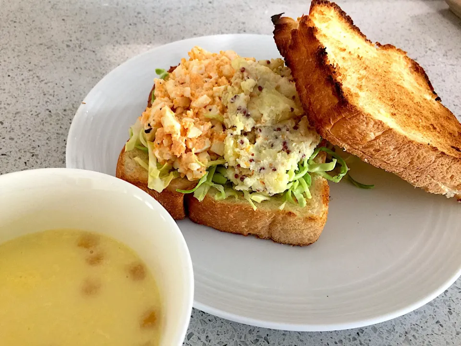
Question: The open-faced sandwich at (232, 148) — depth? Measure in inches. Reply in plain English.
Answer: The range from the camera to the open-faced sandwich at (232, 148) is 14.0 inches.

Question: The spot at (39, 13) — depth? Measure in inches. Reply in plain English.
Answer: The range from the camera to the spot at (39, 13) is 20.0 inches.

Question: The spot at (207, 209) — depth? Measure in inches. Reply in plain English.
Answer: The range from the camera to the spot at (207, 209) is 14.4 inches.

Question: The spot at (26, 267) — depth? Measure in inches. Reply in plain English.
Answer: The range from the camera to the spot at (26, 267) is 10.3 inches.

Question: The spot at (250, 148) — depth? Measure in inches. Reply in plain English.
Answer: The range from the camera to the spot at (250, 148) is 14.0 inches.

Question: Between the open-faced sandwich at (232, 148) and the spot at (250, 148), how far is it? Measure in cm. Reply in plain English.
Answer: In the real scene, the spot at (250, 148) and the open-faced sandwich at (232, 148) are separated by 1.1 centimetres, point to point.

